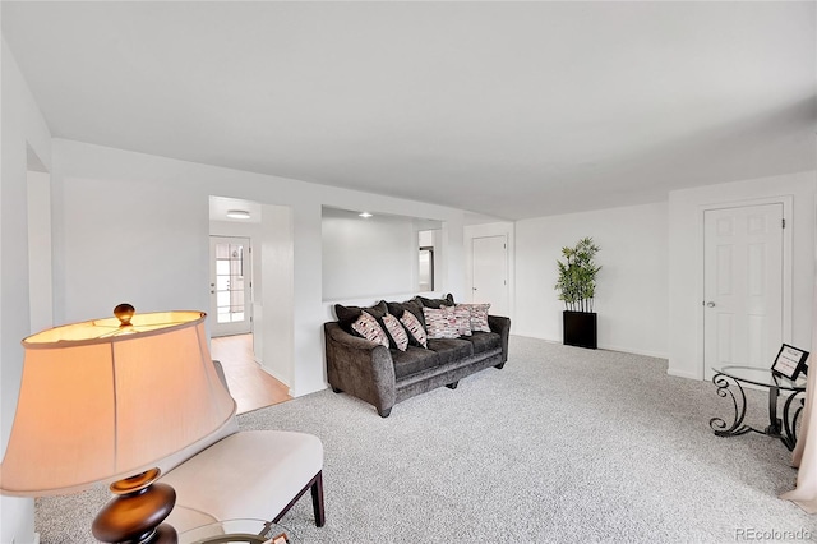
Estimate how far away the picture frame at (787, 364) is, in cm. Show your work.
Edges: (773, 362), (806, 375)
Actual size ≈ 26.4 cm
Apparent size = √((806 - 773)² + (375 - 362)²) = 35 px
Focal length ≈ 340 px
Distance = focal length · actual size / apparent size = 340 · 26.4 / 35 = 256.5 cm
